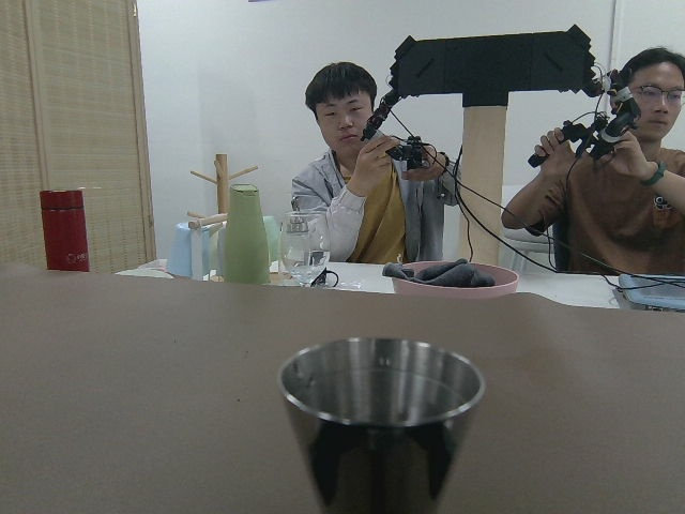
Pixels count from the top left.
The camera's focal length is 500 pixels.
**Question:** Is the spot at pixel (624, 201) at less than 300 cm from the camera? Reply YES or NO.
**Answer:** YES

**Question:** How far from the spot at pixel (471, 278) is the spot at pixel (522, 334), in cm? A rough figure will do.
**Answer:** Roughly 29 cm

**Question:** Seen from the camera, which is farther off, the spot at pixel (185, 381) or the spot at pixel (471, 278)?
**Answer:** The spot at pixel (471, 278)

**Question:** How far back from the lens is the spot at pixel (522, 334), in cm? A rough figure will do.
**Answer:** Roughly 48 cm

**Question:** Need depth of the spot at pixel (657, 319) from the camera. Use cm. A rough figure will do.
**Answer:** Roughly 53 cm

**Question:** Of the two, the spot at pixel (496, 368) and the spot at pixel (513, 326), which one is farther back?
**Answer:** The spot at pixel (513, 326)

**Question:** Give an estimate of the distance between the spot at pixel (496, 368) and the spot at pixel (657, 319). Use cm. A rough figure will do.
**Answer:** Roughly 25 cm

